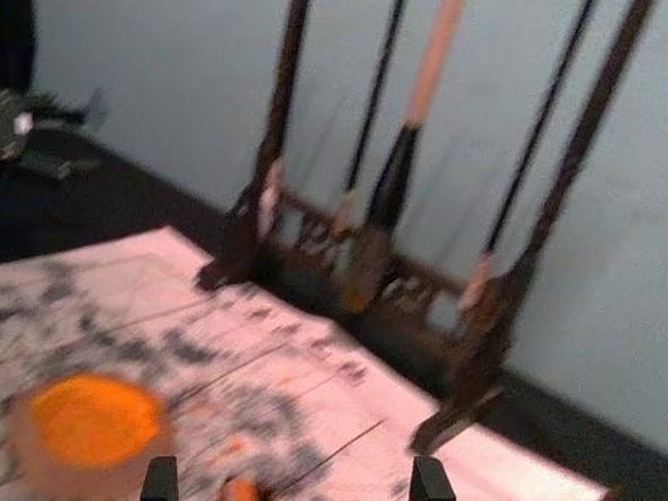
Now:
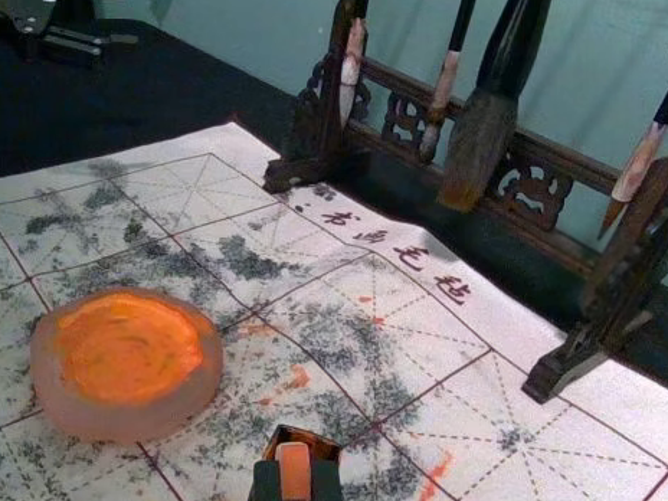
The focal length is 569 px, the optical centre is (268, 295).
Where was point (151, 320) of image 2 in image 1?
[112, 398]
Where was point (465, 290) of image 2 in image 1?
[363, 372]
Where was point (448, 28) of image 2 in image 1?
[342, 169]
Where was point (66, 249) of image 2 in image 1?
[28, 338]
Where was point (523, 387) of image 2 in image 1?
[408, 447]
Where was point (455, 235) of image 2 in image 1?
[354, 328]
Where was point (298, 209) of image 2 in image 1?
[228, 305]
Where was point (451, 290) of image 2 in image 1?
[352, 372]
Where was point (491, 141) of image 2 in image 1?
[378, 260]
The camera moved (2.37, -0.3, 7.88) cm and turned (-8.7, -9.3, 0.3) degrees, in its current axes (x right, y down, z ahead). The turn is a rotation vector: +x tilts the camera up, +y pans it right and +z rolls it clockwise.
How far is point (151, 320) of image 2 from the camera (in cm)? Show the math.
Match in image 1: (112, 398)
Lens distortion: small
Corrected for the turn = (112, 398) rotated by (8.7, 9.3, -0.3) degrees = (210, 309)
Parallax in x = 210 - 151 = 59 px
Pixels from centre = 210 - 268 = -58 px
Depth = (focal length * move right - pixels from centre * move ahead) / parallax = (569 * 2.37 - (-58) * 7.88) / 59 = (1348.53 - (-457.04)) / 59 = 1805.57 / 59 = 30.6 cm
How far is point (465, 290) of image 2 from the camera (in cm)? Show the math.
Match in image 1: (363, 372)
Lens distortion: small
Corrected for the turn = (363, 372) rotated by (8.7, 9.3, -0.3) degrees = (460, 286)
Parallax in x = 460 - 465 = -5 px, too small to triangulate
Depth by eye: about 36.3 cm
